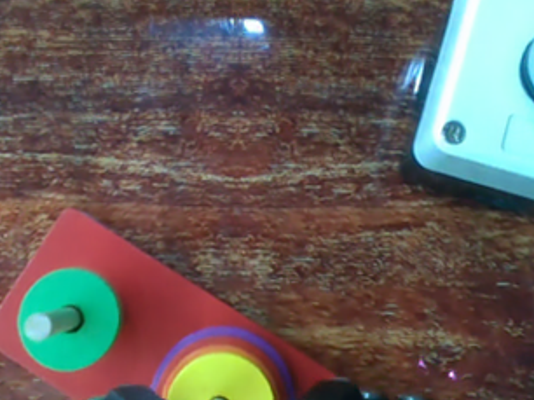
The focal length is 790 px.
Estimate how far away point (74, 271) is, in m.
0.264
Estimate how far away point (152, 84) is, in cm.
31.6
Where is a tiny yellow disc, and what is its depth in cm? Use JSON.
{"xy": [220, 374], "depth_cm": 26.1}
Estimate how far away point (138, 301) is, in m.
0.293
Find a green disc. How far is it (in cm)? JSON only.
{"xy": [70, 287], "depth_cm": 26.3}
